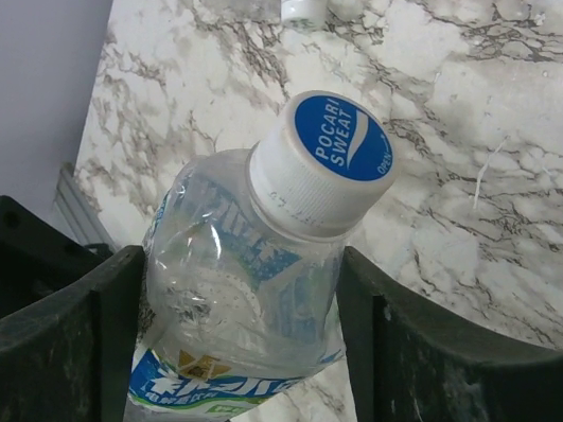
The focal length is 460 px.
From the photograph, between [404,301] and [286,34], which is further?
[286,34]

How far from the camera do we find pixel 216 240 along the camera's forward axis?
12.2cm

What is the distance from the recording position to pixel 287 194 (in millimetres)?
107

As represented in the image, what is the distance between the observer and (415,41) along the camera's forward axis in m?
0.287

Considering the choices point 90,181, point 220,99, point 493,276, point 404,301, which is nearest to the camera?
point 404,301

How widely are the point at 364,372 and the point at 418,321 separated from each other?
0.106 feet

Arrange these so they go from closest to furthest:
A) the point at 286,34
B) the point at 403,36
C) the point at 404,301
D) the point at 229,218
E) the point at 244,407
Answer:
the point at 404,301, the point at 229,218, the point at 244,407, the point at 403,36, the point at 286,34

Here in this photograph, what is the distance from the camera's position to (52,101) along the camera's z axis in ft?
2.115

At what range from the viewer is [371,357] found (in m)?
0.104

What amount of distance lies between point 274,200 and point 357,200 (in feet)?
0.065

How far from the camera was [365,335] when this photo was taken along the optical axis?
0.359 feet

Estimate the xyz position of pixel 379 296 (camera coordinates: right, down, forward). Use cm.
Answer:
(2.1, 1.8, 10.0)

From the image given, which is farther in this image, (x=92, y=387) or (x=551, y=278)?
(x=551, y=278)

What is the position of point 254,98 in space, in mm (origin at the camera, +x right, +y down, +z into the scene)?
(-23, -98, 395)

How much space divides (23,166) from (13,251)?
549 millimetres

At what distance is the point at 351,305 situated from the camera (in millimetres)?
125

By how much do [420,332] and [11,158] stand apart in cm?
71.8

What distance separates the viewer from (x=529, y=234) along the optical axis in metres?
0.246

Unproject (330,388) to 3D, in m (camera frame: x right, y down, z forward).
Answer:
(0.035, 0.130, 0.343)

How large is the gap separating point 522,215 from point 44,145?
65.4cm

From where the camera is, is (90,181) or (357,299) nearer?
(357,299)

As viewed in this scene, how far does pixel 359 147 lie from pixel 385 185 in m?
0.010

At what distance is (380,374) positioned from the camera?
97 millimetres
